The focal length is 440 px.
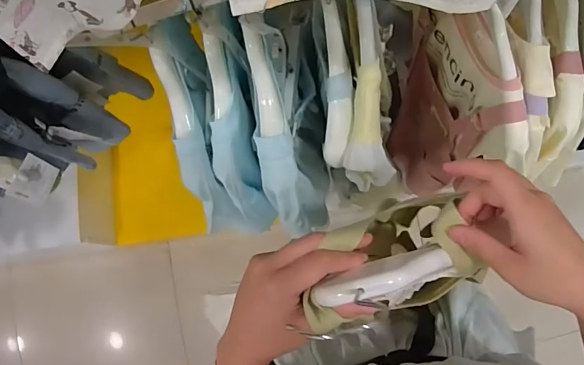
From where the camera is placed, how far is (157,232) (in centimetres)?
138.8

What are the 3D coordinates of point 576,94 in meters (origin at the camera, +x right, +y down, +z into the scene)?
(0.346, -0.112, 0.449)

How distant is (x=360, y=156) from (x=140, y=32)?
281 millimetres

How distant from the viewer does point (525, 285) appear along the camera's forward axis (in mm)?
250

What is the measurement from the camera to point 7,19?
19.0cm

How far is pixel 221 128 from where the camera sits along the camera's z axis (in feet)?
1.686

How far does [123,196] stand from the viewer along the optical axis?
4.439 feet

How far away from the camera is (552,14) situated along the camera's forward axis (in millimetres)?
463

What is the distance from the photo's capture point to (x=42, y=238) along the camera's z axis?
1.195 m

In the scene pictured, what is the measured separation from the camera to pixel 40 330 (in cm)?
141.3

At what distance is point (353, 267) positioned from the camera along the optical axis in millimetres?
304

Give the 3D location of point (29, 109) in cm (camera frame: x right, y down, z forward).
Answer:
(-38.3, -10.5, 54.6)

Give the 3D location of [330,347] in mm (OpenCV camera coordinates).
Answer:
(37, 168, 422)
